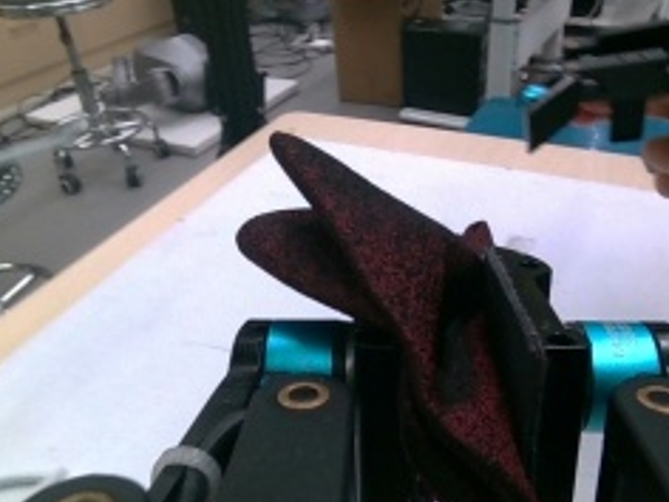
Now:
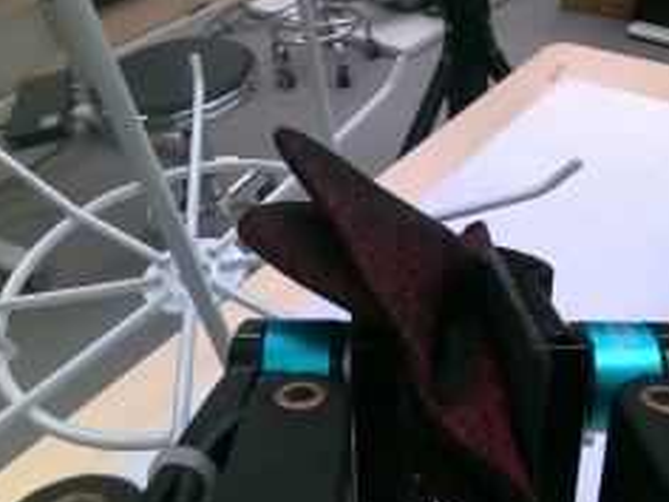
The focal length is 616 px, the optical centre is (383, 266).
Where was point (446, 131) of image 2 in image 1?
[180, 192]
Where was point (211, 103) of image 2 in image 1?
out of view
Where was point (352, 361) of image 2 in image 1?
on the gripper
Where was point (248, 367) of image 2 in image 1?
on the gripper
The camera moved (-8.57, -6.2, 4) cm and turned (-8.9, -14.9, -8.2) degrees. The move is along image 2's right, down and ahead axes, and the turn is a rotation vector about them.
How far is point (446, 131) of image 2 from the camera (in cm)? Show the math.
In image 1: (180, 192)
Lens distortion: small
With the camera's turn undone = (180, 192) rotated by (8.9, 14.9, 8.2) degrees = (362, 81)
Shift in x = 362 − 446 = -84 px
Pixels from centre = 362 − 383 = -21 px
Depth = (focal length × move right − pixels from centre × move ahead) ÷ shift = (616 × (-8.57) − (-21) × 4) ÷ (-84) = (-5279.12 − (-84)) ÷ (-84) = -5195.12 ÷ (-84) = 61.8 cm
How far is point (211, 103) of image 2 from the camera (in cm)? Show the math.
In image 1: out of view, so can't triangulate
Depth ≈ 109.6 cm
